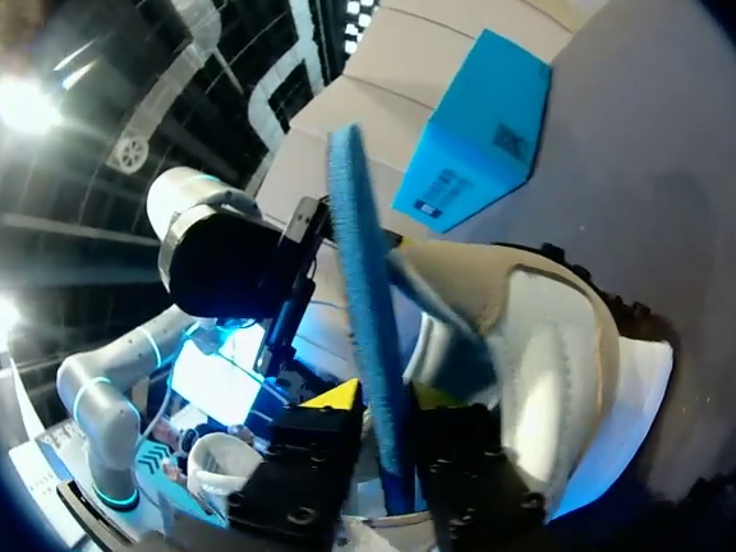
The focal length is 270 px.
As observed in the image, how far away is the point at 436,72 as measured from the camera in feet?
5.608

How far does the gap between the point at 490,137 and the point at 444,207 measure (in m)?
0.210

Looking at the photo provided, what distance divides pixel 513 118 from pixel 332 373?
210.1 centimetres

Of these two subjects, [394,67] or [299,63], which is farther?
[299,63]

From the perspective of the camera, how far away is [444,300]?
0.259 feet

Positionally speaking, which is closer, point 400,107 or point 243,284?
point 243,284

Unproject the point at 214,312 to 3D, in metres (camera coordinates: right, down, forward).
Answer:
(-0.096, 0.022, 0.147)

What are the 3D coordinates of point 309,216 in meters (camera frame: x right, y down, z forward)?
(-0.037, -0.037, 0.164)

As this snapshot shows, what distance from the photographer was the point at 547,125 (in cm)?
25.9

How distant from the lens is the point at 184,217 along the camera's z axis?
12.7 centimetres

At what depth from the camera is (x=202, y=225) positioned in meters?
0.125

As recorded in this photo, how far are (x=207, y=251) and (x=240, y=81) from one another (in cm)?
542.3

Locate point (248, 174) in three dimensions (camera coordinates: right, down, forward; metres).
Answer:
(-2.701, -2.272, 5.317)

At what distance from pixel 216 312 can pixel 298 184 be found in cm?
183.6

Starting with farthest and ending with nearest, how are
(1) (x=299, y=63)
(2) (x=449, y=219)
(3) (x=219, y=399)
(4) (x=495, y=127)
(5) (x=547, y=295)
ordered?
(1) (x=299, y=63), (3) (x=219, y=399), (2) (x=449, y=219), (4) (x=495, y=127), (5) (x=547, y=295)

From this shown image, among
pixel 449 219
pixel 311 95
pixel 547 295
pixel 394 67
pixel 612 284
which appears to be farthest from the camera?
pixel 311 95

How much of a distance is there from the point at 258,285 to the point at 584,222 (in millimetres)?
238

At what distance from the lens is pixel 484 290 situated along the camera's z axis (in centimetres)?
7.5

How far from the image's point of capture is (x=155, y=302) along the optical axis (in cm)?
428.5

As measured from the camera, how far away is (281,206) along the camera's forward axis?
1.854m

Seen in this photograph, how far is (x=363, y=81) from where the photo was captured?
1.879 meters

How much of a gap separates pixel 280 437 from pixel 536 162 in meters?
0.361

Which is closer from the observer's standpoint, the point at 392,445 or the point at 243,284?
the point at 392,445
